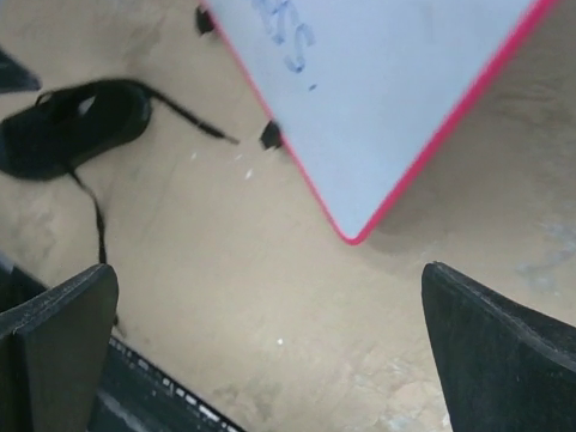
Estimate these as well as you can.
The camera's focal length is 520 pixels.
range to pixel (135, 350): 0.57 metres
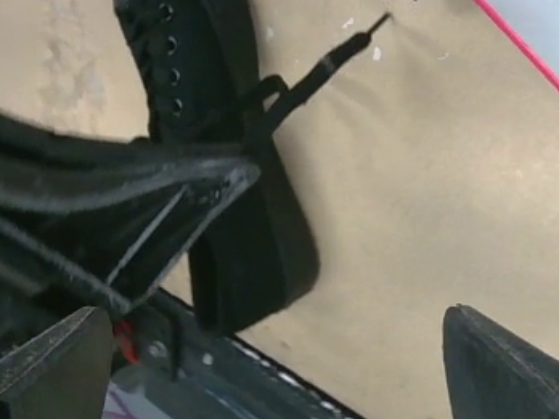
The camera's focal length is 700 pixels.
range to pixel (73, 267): 0.26 metres
